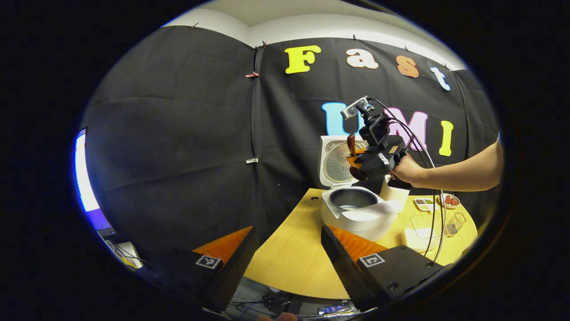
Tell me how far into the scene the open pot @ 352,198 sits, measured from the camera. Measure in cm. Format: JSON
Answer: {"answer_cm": 59.8}
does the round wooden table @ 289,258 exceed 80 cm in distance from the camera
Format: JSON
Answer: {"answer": false}
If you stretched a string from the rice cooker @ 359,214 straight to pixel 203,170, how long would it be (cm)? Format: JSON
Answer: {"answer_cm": 71.9}
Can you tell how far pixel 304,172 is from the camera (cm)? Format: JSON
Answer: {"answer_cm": 101.2}
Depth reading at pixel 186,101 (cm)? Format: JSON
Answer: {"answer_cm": 49.8}
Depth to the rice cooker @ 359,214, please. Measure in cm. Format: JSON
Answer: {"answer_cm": 36.9}
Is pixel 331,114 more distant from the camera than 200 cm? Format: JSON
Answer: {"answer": false}
